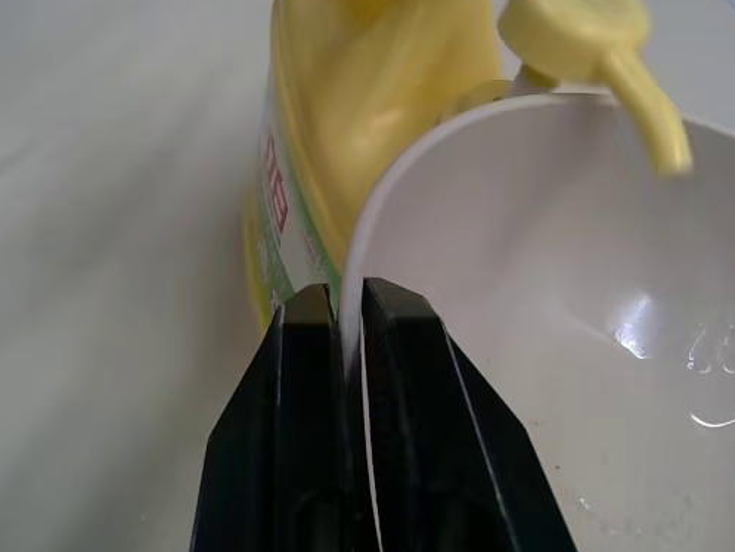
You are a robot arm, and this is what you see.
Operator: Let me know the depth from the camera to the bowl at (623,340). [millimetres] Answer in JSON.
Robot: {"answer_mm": 154}
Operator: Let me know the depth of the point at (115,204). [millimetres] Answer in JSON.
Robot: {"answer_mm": 273}
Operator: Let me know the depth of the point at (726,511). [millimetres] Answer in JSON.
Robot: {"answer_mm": 144}
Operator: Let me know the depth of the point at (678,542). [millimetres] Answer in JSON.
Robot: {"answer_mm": 141}
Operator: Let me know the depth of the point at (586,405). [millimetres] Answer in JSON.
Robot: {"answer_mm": 151}
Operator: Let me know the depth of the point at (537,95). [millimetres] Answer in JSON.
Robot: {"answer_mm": 127}
